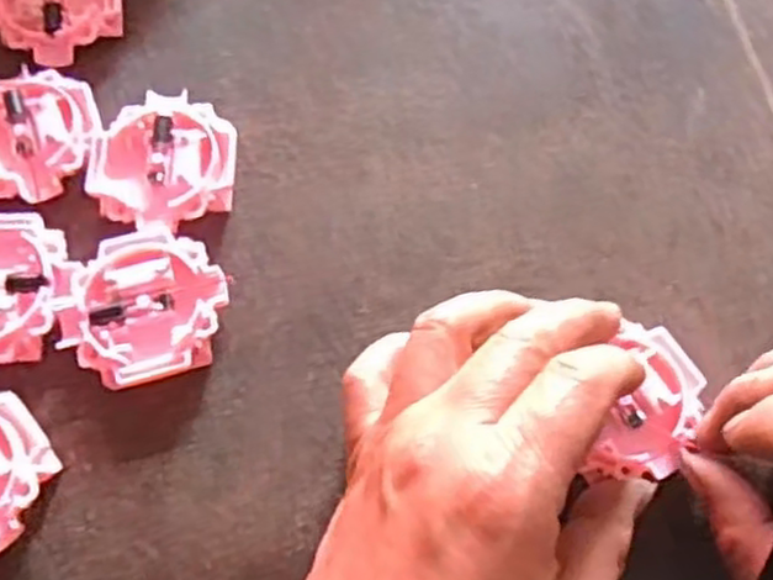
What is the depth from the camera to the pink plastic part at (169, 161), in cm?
33.0
